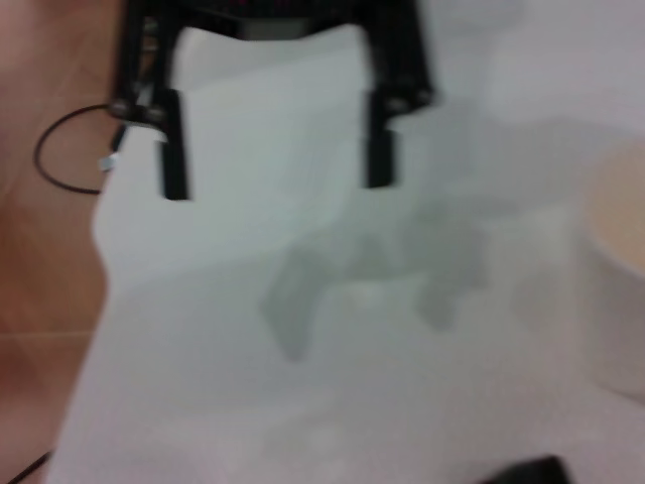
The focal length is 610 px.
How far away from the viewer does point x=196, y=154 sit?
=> Estimated at 14.4 in.
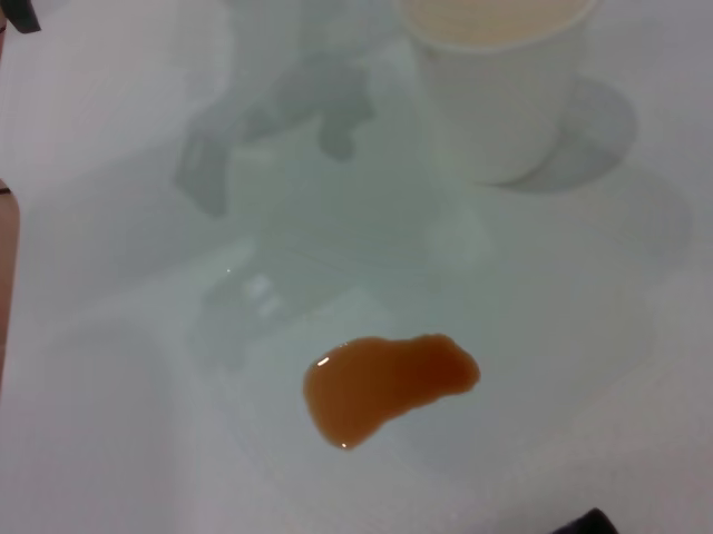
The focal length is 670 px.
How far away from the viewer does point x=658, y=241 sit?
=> Estimated at 11.3 in.
